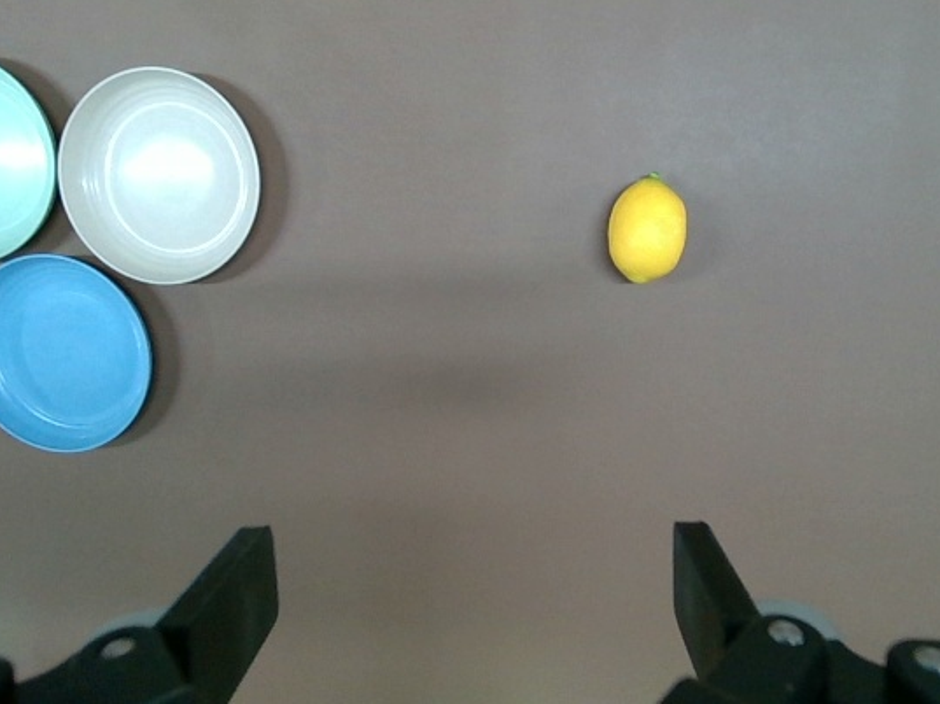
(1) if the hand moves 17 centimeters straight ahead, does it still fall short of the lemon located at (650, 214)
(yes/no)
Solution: yes
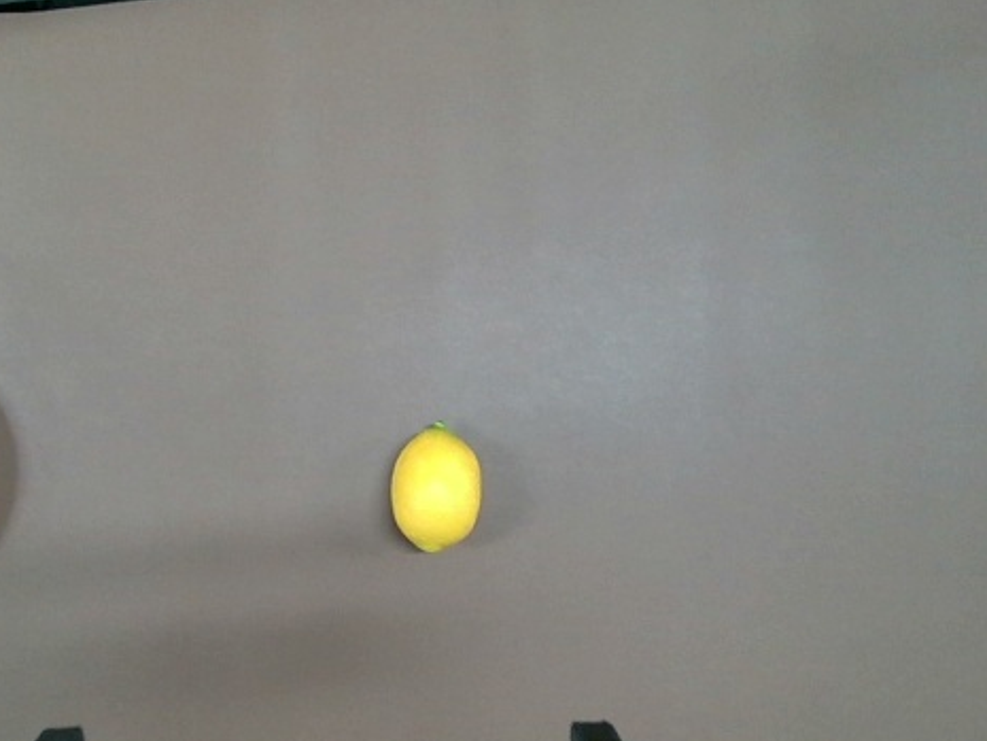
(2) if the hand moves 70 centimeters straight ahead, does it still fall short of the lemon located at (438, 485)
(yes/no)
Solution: no
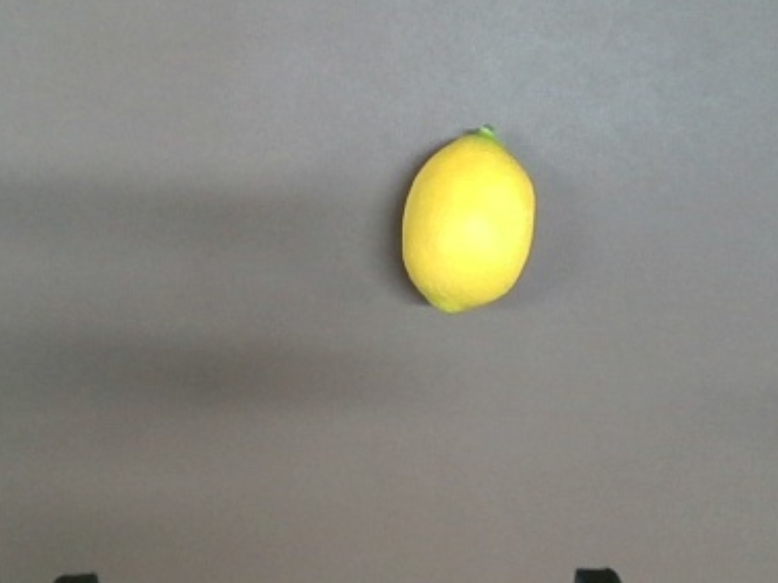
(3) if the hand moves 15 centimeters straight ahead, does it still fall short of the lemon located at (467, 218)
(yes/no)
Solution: yes
